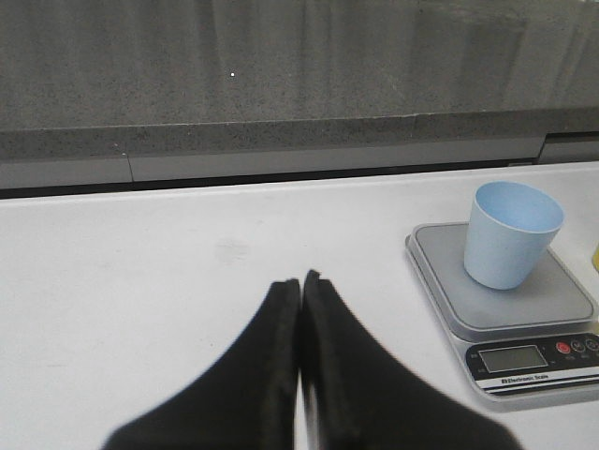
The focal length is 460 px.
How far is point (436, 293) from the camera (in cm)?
44.6
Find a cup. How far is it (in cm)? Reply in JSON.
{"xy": [517, 219], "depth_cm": 43.9}
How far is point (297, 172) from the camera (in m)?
0.645
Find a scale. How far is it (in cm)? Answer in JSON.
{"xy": [525, 341], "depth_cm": 41.1}
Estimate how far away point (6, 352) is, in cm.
40.6
